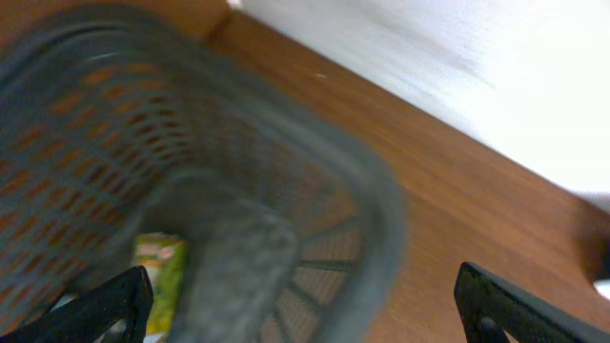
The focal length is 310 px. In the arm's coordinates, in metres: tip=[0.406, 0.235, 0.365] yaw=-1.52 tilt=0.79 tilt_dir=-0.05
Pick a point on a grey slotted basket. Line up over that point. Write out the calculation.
Grey slotted basket: at (157, 144)
Going straight down, the gripper lands at: (279, 277)
Offset right in the image ≈ -0.155 m
Offset up in the image ≈ 0.154 m
Image right, in the arm's axes = (cos(yaw), sin(yaw)) = (cos(-1.52), sin(-1.52)) = (0.051, -0.999)
Image up, in the arm's axes = (-sin(yaw), cos(yaw)) = (0.999, 0.051)
Move = offset right × image right + offset up × image up = -0.155 × (0.051, -0.999) + 0.154 × (0.999, 0.051) = (0.146, 0.163) m
Goal = tip + move = (0.406, 0.235) + (0.146, 0.163) = (0.552, 0.398) m
Distance to move = √(0.146² + 0.163²) = 0.219 m
Already lined up (within 0.02 m)? 0.219 ≥ 0.02, so no
